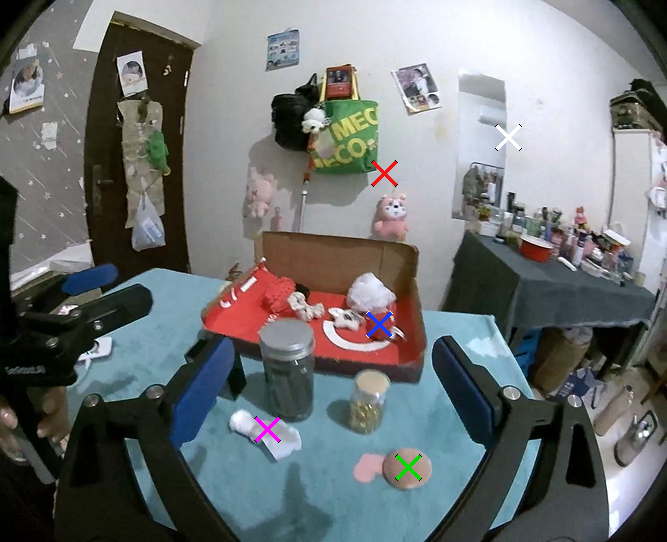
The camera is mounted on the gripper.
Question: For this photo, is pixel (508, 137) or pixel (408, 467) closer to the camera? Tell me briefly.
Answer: Comparing pixel (508, 137) and pixel (408, 467), the smaller distance from the camera belongs to pixel (408, 467).

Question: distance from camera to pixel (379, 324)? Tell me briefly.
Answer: Seen from the camera, pixel (379, 324) lies at a depth of 43.9 centimetres.

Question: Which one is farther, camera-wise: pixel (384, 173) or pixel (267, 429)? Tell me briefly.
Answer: Between pixel (384, 173) and pixel (267, 429), the object deeper in the scene is pixel (384, 173).

